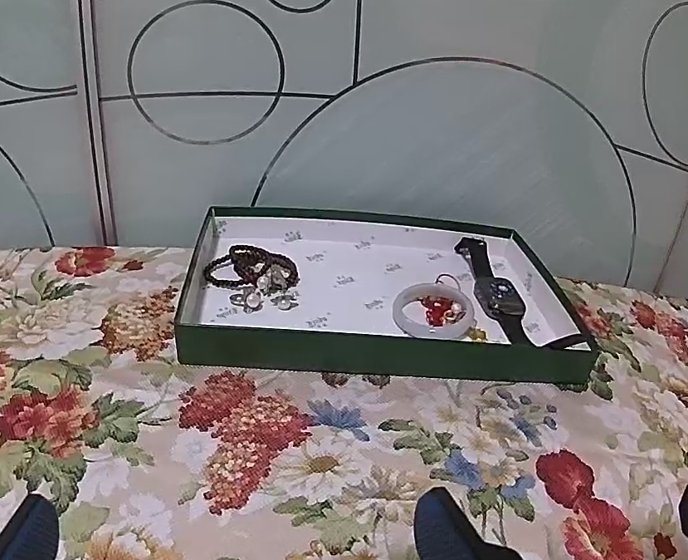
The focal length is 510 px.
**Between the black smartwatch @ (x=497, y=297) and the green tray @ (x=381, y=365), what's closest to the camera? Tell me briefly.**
The green tray, it seems.

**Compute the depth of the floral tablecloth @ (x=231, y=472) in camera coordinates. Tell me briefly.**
About 0.265m.

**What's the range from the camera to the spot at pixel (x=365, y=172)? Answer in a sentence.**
I'd estimate 0.513m.

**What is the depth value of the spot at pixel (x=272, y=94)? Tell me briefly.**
Close to 0.462m.

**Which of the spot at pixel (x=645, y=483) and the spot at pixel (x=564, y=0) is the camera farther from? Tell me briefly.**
Farther: the spot at pixel (x=564, y=0)

